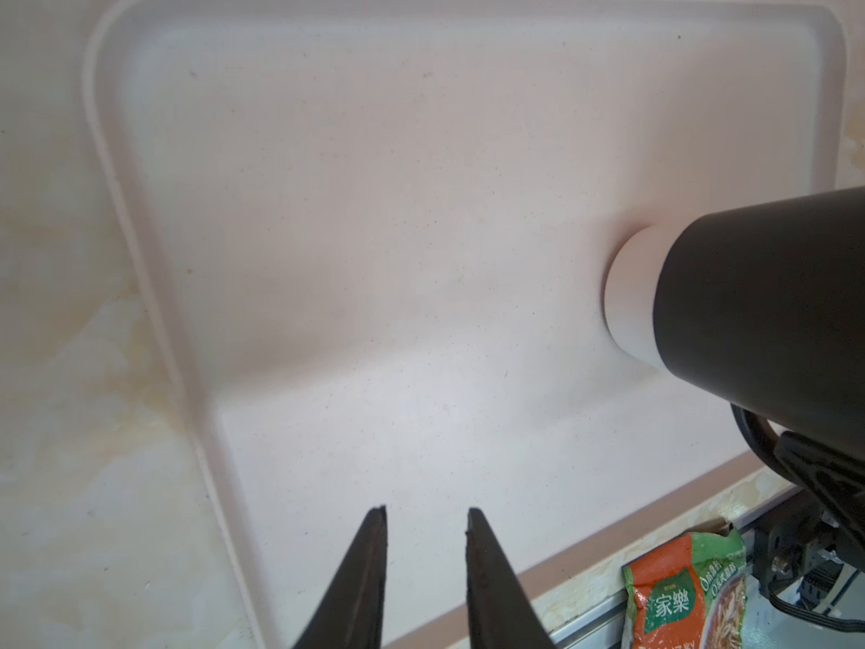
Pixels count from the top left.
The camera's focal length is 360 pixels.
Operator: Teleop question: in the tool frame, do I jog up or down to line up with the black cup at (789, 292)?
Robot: In the gripper's own frame, the vertical direction toward the black cup at (789, 292) is up.
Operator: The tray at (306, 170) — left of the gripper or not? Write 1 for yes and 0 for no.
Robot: 1
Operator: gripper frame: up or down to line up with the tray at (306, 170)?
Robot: In the gripper's own frame, the vertical direction toward the tray at (306, 170) is up.
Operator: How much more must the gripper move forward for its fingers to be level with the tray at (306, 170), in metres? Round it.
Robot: Approx. 0.08 m.
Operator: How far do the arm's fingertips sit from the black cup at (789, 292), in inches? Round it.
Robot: The fingertips are 5 in from the black cup at (789, 292).
